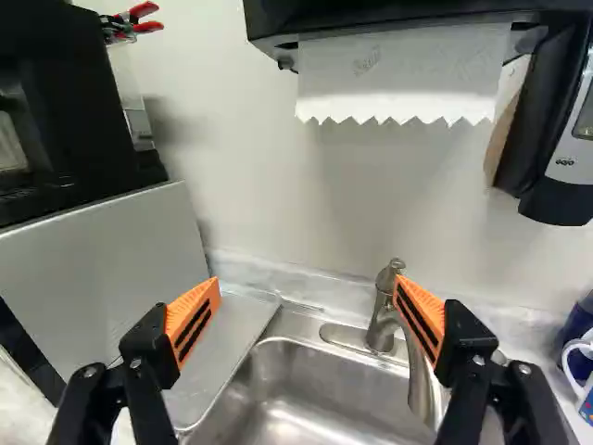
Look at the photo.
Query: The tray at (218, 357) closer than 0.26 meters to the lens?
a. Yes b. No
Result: b
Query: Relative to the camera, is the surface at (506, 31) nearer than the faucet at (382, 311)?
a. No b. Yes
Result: b
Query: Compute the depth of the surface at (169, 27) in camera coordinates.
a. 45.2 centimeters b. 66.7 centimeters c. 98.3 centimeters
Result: a
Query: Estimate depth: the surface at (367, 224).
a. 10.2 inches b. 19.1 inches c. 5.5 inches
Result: b
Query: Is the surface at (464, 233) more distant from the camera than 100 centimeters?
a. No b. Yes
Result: a
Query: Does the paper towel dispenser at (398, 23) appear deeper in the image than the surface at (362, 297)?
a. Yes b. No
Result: b
